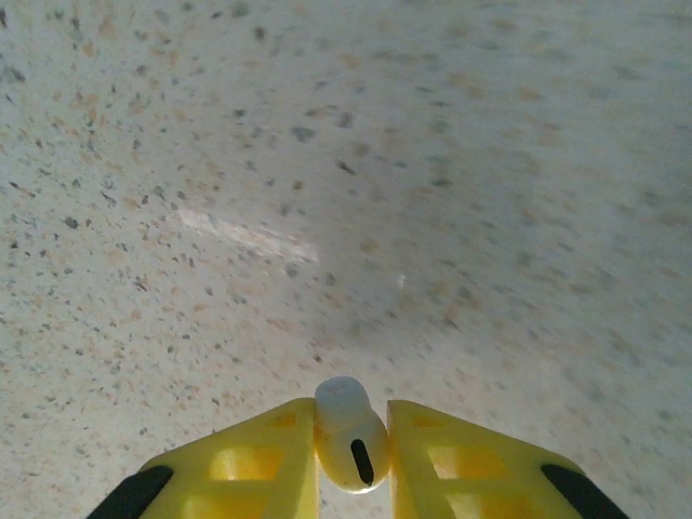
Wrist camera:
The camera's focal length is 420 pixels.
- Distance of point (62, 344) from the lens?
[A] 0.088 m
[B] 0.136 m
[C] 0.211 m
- B
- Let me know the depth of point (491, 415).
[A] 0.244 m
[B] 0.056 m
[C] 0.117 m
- C
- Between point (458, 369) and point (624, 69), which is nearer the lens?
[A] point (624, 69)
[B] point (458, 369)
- A
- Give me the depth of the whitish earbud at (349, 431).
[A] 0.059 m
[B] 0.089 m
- B
